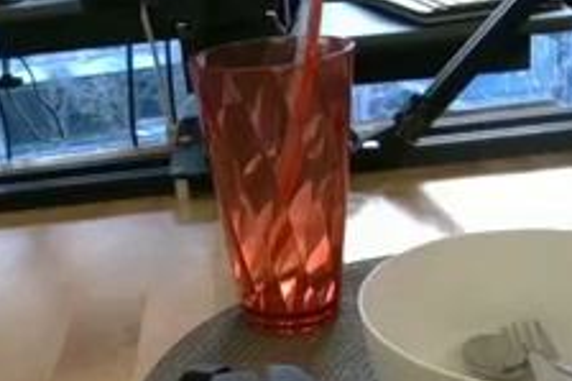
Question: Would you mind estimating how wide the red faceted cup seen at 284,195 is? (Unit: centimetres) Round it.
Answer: 7 centimetres

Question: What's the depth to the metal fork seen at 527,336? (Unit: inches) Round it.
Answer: 16 inches

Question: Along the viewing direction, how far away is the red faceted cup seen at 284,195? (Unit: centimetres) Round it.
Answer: 45 centimetres

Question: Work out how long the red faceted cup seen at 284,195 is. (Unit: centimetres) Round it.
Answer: 17 centimetres

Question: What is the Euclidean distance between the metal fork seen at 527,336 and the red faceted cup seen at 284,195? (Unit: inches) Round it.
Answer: 6 inches

